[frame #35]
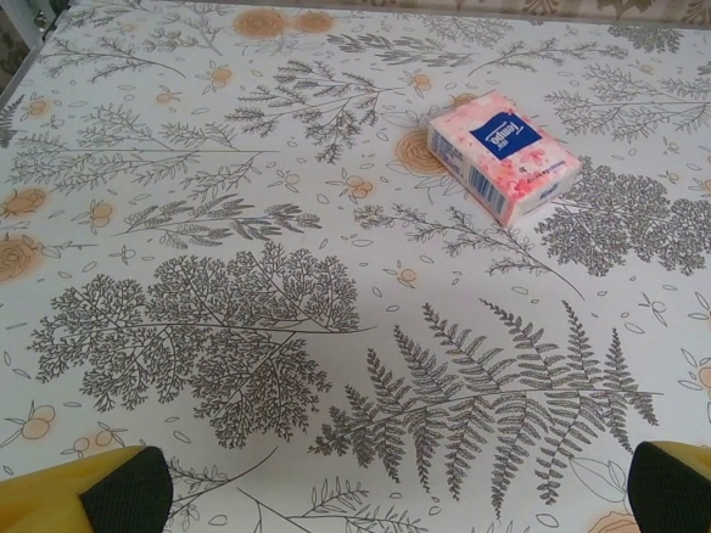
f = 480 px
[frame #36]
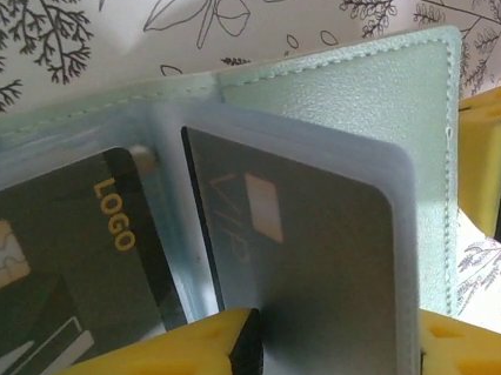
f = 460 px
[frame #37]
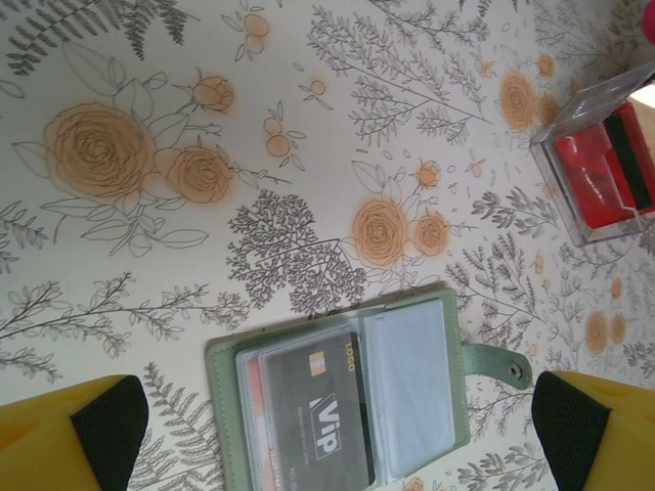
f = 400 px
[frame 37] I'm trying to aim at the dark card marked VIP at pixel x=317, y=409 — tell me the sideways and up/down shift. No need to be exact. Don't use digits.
One centimetre to the left / nine centimetres down
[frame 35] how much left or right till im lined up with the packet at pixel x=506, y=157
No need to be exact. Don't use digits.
Six centimetres to the right
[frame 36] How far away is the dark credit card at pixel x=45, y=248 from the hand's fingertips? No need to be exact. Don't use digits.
Six centimetres
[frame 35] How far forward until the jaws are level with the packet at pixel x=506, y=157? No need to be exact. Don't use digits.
Twenty centimetres
